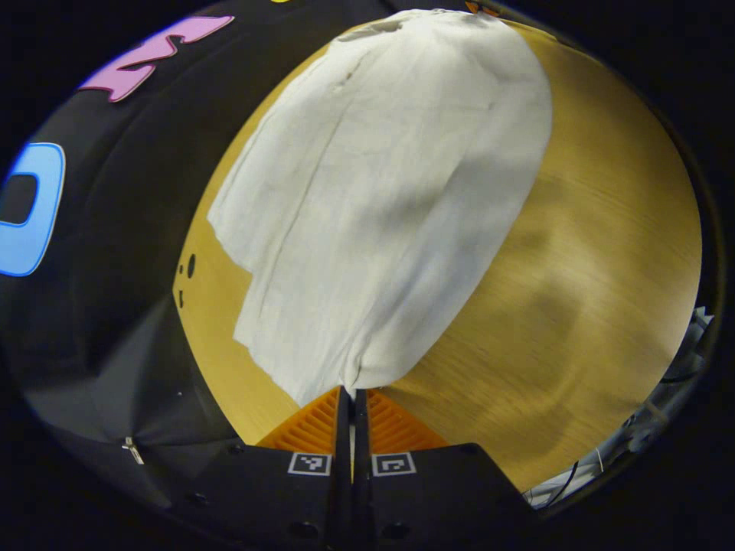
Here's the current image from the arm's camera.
**Question:** camera to point [512, 239] distance pls
Answer in mm. Tell me briefly.
**Answer:** The camera's distance to point [512, 239] comes out to 119 millimeters.

**Question:** How far does the camera sit from point [517, 350], in mm? Tell me briefly.
**Answer:** Along the camera's viewing axis, point [517, 350] is 107 millimeters out.

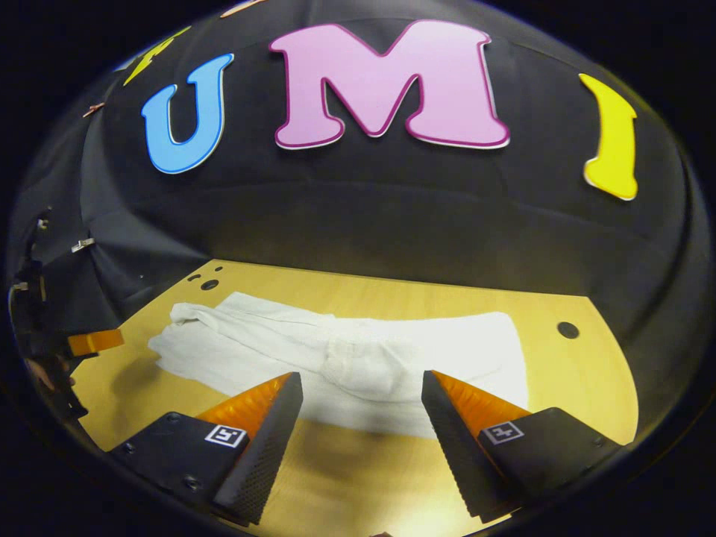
**Question:** camera to point [418, 423] distance pls
Answer in mm. Tell me briefly.
**Answer:** The camera's distance to point [418, 423] comes out to 224 millimeters.

**Question:** How far does the camera sit from point [326, 104], in mm? Tell me briefly.
**Answer:** Along the camera's viewing axis, point [326, 104] is 299 millimeters out.

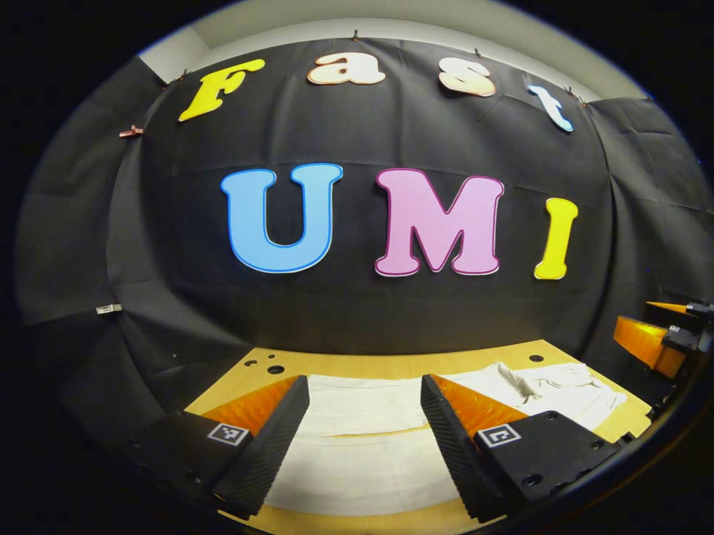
**Question:** camera to the wooden table at [367, 364] distance pls
Answer in mm. Answer in a sentence.
**Answer:** The camera's distance to the wooden table at [367, 364] comes out to 687 millimeters.

**Question:** How far does the camera sit from point [380, 431], in mm? Tell me briefly.
**Answer:** Along the camera's viewing axis, point [380, 431] is 383 millimeters out.

